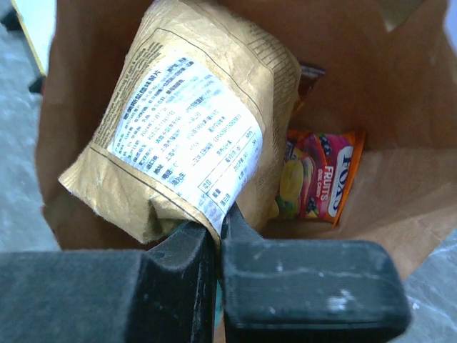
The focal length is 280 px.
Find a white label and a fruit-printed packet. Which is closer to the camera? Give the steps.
White label: pixel (186, 131), depth ≈ 11.5 cm
Fruit-printed packet: pixel (321, 161), depth ≈ 35.3 cm
Depths: 11.5 < 35.3
Closer: white label
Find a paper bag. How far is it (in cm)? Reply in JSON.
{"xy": [389, 83], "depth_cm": 22.0}
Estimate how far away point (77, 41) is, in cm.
16.5
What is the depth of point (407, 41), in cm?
17.4
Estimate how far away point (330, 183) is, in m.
0.36
